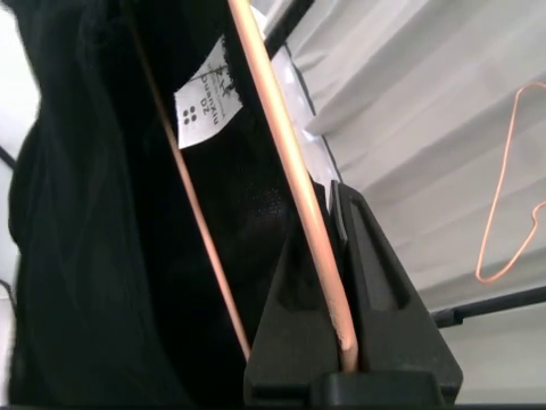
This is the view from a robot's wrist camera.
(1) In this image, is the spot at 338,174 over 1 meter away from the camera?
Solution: yes
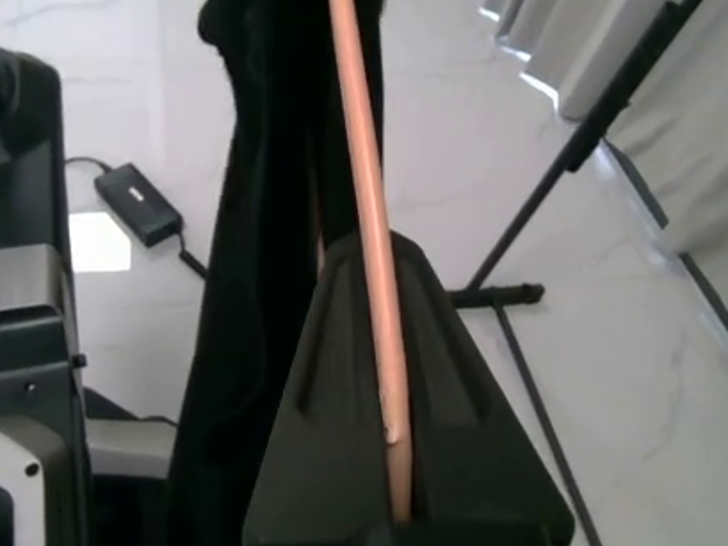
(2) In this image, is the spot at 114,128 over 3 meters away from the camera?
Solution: no
